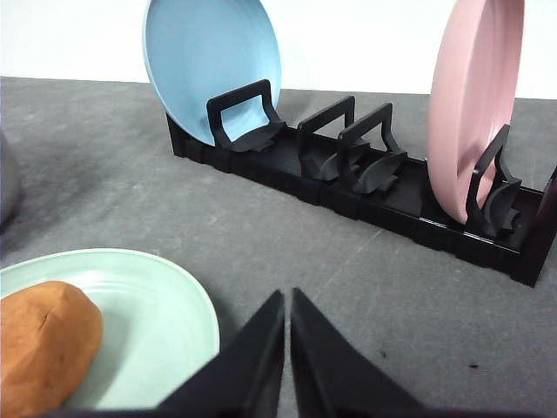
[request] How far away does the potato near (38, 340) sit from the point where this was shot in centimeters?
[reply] About 19.0 cm.
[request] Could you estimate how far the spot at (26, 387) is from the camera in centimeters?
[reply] About 18.0 cm.
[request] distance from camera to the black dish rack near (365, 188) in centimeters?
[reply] About 37.4 cm.
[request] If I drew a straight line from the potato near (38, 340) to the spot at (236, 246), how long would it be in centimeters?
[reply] About 16.8 cm.
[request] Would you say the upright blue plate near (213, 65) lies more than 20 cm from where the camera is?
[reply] Yep.
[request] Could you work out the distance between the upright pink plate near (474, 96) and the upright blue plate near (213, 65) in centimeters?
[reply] About 29.1 cm.
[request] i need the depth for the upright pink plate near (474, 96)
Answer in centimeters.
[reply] About 35.1 cm.
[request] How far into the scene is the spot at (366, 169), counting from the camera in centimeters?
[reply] About 39.2 cm.
